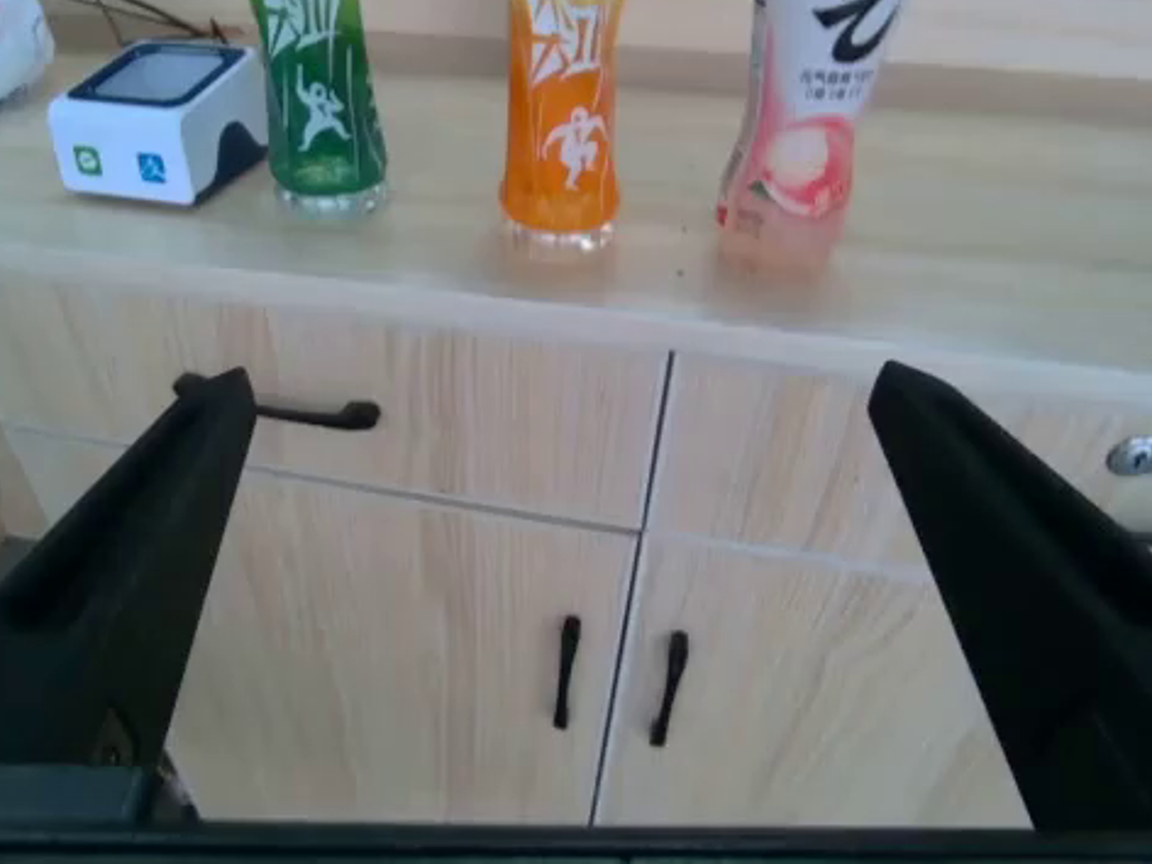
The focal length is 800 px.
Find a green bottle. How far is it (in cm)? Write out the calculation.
Position in the image: (325, 128)
Edge pixels: (270, 104), (372, 92)
Apparent size = √((372 − 270)² + (104 − 92)²) = 103 px
Physical size ≈ 5.7 cm
Depth = focal length × physical size ÷ apparent size = 800 × 5.7 ÷ 103 = 44.3 cm
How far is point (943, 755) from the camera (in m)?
0.600
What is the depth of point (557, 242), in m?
0.429
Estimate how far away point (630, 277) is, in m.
0.421
